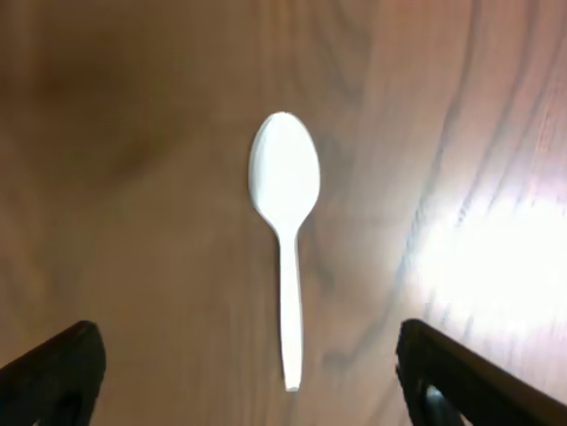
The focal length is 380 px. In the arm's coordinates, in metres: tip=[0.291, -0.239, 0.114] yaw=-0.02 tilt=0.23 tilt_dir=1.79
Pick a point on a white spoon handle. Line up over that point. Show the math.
White spoon handle: at (287, 241)
Spot straight below the gripper: (257, 227)
Gap right in the picture ≈ 0.017 m
Gap up in the picture ≈ -0.009 m
Picture right, in the arm's axes = (cos(yaw), sin(yaw)) = (cos(-0.02), sin(-0.02)) = (1.000, -0.020)
Picture up, in the arm's axes = (-sin(yaw), cos(yaw)) = (0.020, 1.000)
Move = gap right × picture right + gap up × picture up = 0.017 × (1.000, -0.020) + (-0.009) × (0.020, 1.000) = (0.017, -0.009) m
Goal = tip + move = (0.291, -0.239) + (0.017, -0.009) = (0.308, -0.248) m
Length of the move = √(0.017² + (-0.009)²) = 0.019 m
Lined up already (within 0.02 m)? 0.019 < 0.02, so yes
